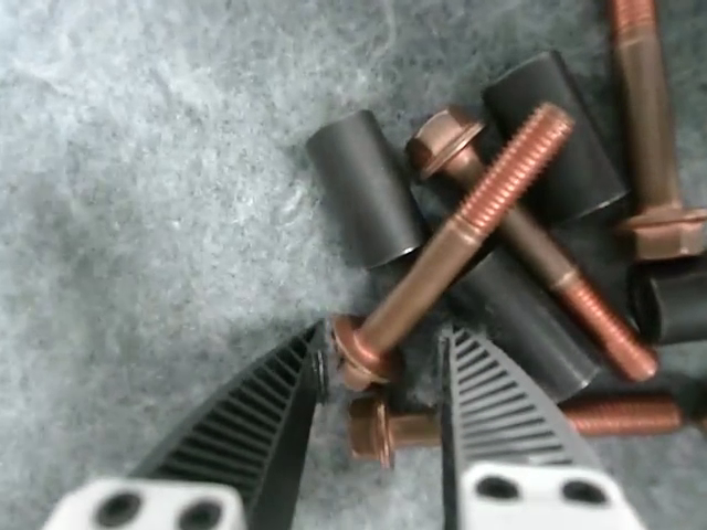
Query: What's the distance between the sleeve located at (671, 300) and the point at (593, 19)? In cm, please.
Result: About 6.3 cm apart.
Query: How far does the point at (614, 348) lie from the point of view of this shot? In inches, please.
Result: The depth is 4.3 in.
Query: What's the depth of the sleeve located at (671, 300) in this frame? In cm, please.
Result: Roughly 9.9 cm from the viewpoint.
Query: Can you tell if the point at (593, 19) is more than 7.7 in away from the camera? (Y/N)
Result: N
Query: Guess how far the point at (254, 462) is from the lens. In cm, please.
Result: Looks like 8.6 cm.
